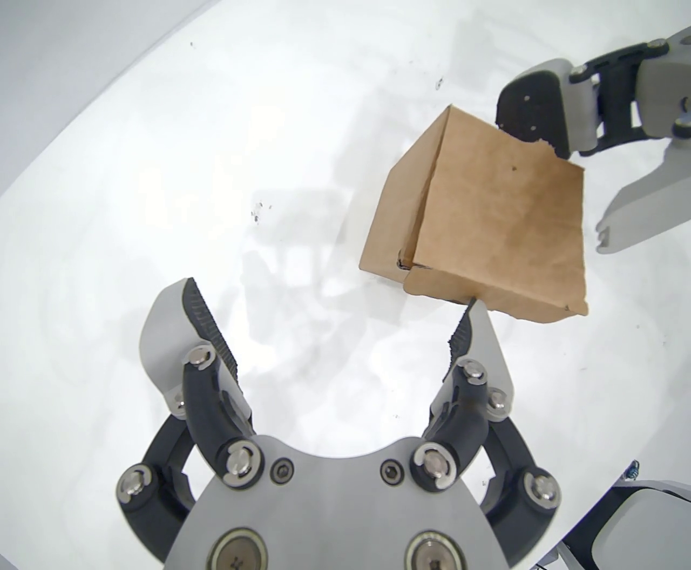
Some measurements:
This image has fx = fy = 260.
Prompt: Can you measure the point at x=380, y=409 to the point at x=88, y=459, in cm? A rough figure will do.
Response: I'd say 23 centimeters.

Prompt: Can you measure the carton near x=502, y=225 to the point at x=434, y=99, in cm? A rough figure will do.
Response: I'd say 15 centimeters.

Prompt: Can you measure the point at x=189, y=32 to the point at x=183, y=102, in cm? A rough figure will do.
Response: I'd say 5 centimeters.

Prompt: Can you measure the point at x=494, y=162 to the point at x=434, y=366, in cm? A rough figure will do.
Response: I'd say 15 centimeters.

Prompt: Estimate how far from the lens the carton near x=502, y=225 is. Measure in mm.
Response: Its depth is about 110 millimeters.

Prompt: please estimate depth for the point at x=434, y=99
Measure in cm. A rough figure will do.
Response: Estimated at 20 centimeters.

